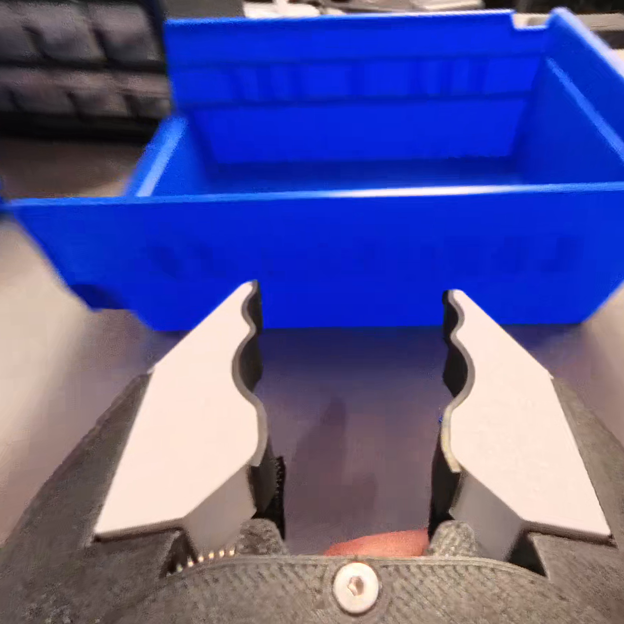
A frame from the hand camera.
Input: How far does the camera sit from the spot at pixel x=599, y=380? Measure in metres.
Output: 0.189m
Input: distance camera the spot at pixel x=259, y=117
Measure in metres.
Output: 0.326m
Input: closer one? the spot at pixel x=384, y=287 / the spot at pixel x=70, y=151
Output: the spot at pixel x=384, y=287
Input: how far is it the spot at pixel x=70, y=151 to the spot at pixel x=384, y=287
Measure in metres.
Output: 0.365m
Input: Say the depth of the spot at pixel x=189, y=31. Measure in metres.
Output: 0.290m
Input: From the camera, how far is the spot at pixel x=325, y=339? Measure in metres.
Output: 0.230m
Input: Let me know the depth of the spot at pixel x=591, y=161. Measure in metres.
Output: 0.209m
